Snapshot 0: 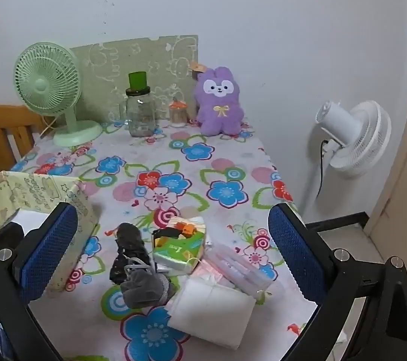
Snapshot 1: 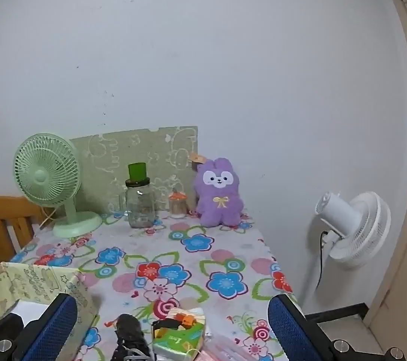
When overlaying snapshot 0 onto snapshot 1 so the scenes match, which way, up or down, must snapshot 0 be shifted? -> down
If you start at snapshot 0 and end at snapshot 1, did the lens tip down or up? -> up
